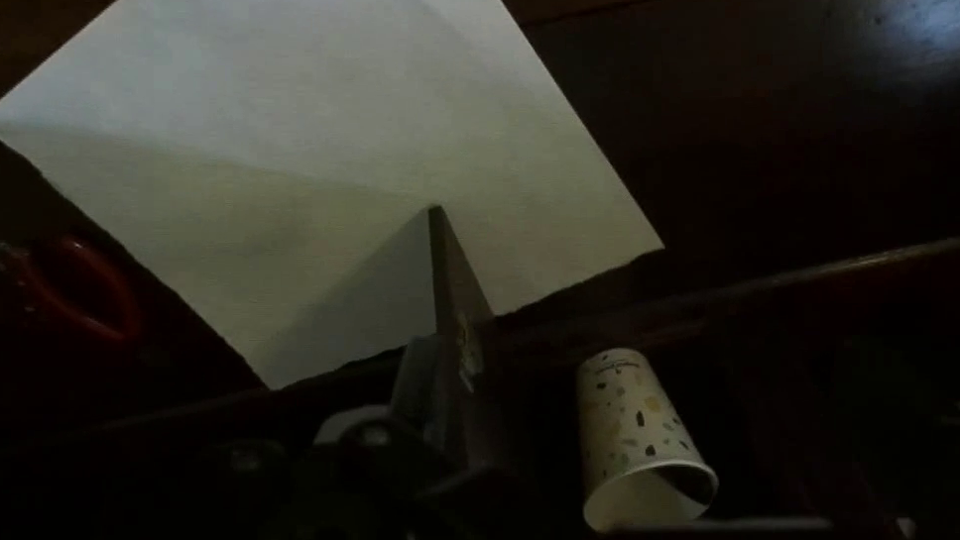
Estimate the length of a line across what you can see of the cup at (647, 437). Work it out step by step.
True span: about 7.2 cm
Opposite edges: (580, 442), (689, 435)
Span in pixels = sqrt((689 - 580)^2 + (442 - 435)^2) = 109 px
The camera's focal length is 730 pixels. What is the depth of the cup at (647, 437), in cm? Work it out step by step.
Depth = focal length * true span / span in pixels = 730 * 7.2 / 109 = 48.2 cm
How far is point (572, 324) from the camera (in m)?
0.524
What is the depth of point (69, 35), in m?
0.352
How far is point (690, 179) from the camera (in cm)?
45.5
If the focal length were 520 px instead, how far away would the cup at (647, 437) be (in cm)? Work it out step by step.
Depth = focal length * true span / span in pixels = 520 * 7.2 / 109 = 34.3 cm
